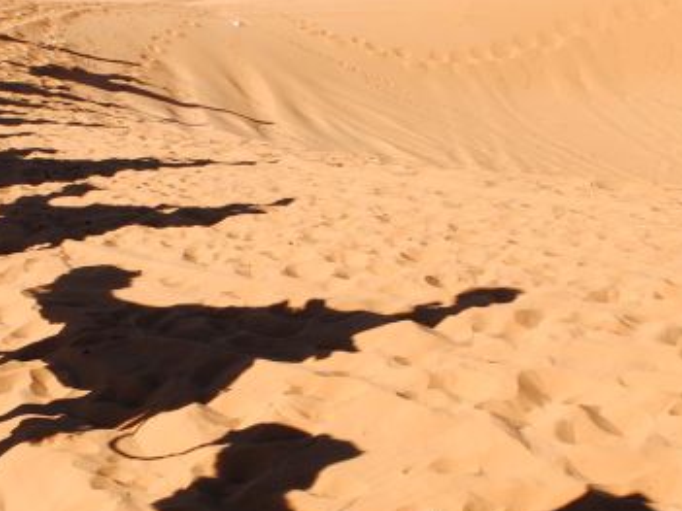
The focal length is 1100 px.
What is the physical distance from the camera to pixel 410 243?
7.84 metres

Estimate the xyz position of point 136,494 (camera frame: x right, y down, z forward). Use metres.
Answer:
(-0.81, 0.94, 4.28)

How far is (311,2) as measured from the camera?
31.5 metres

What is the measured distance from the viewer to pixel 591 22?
24990mm

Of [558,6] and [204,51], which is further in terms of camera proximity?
[558,6]

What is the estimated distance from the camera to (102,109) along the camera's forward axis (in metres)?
16.1

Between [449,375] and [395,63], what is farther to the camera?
[395,63]

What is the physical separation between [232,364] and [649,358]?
1.98 metres

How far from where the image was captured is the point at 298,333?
592 centimetres

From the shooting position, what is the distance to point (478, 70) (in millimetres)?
23014

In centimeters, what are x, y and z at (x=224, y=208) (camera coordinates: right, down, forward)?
(-100, -39, 925)

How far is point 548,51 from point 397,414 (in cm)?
2015

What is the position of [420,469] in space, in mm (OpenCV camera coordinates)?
(299, 825, 4291)

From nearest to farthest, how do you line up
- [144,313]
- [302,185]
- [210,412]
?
[210,412]
[144,313]
[302,185]

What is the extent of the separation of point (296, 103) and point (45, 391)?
47.4 feet

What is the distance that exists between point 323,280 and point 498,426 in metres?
2.56

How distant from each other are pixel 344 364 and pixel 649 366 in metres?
1.40

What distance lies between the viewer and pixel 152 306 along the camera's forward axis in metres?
6.54

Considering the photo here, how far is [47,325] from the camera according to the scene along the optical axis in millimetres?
6300

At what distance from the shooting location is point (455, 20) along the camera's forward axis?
2557cm

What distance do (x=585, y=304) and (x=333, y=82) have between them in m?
15.3

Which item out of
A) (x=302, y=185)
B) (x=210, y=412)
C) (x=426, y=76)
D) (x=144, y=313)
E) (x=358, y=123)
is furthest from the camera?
(x=426, y=76)

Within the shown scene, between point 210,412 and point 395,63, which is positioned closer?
point 210,412
